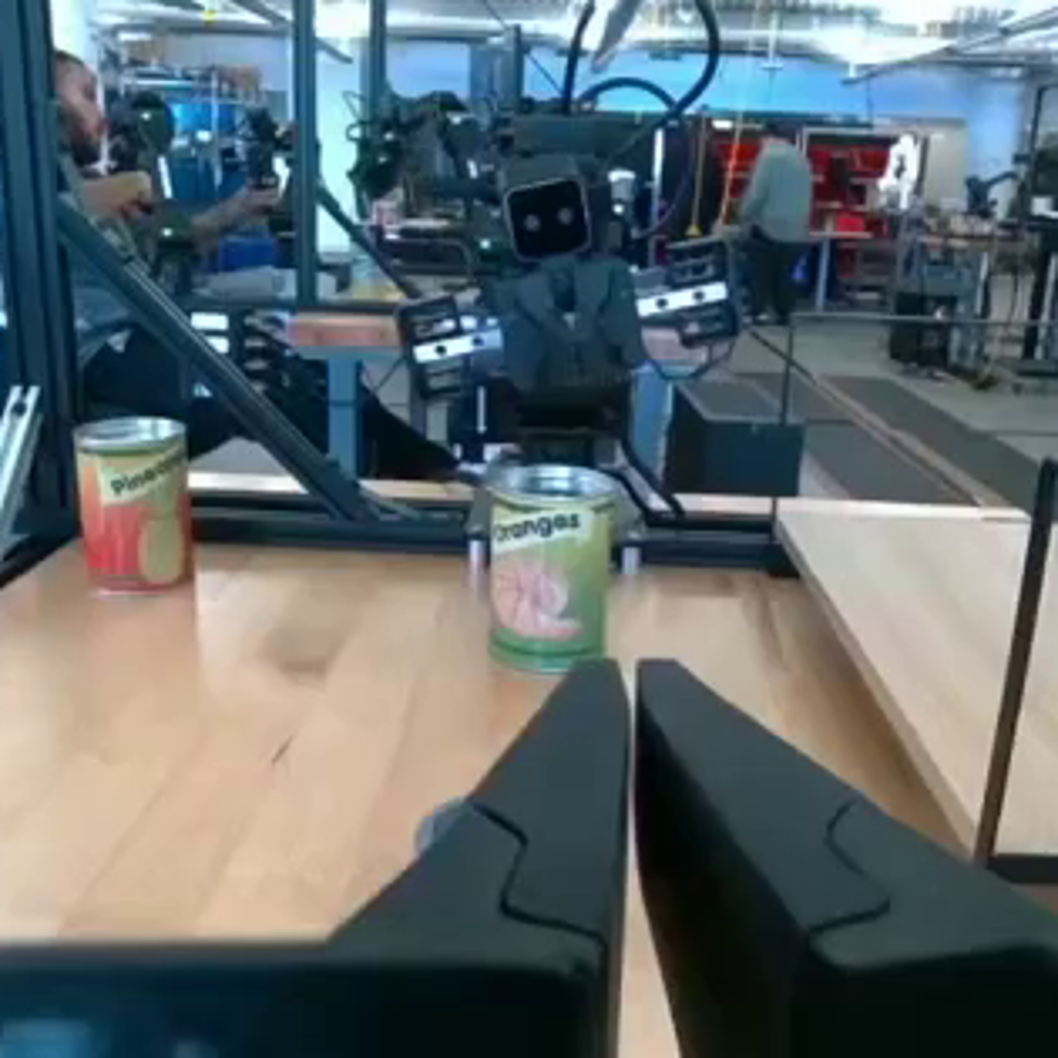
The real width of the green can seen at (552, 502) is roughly 64 mm.
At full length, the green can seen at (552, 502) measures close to 111 mm.
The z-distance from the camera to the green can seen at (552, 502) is 575 mm.
